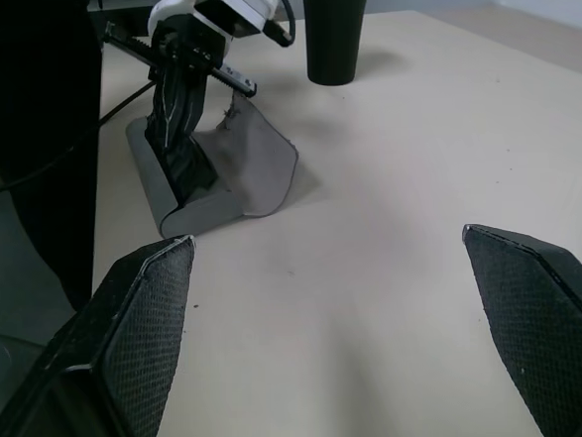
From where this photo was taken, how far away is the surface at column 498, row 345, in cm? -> 8.5 cm
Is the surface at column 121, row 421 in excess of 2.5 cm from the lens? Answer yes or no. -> yes
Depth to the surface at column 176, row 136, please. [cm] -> 29.7 cm
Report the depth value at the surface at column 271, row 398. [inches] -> 7.0 in
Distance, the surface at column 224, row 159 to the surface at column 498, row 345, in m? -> 0.292 m
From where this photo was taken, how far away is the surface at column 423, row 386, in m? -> 0.179 m
